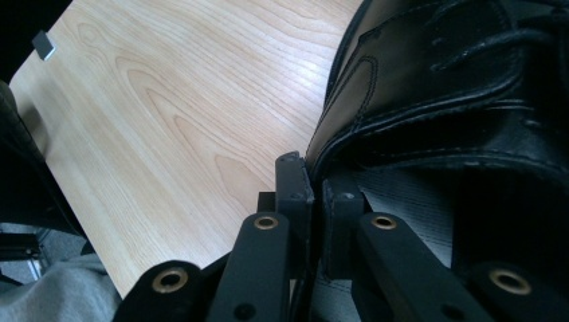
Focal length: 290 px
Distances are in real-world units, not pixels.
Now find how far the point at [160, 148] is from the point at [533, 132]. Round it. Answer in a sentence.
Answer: The distance from the point at [533, 132] to the point at [160, 148] is 9in.
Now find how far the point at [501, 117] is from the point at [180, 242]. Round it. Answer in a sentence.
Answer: The distance from the point at [180, 242] to the point at [501, 117] is 8in.
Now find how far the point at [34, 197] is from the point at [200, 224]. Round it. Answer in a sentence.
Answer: The distance from the point at [200, 224] to the point at [34, 197] is 11in.
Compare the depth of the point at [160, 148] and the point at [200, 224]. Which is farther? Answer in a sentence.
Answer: Between the point at [160, 148] and the point at [200, 224], the one lying at greater depth is the point at [160, 148].
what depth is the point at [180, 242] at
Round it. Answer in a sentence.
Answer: From where the picture was taken, the point at [180, 242] is about 8in away.
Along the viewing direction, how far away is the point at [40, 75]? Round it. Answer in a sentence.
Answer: The camera sees the point at [40, 75] at a depth of 13in.
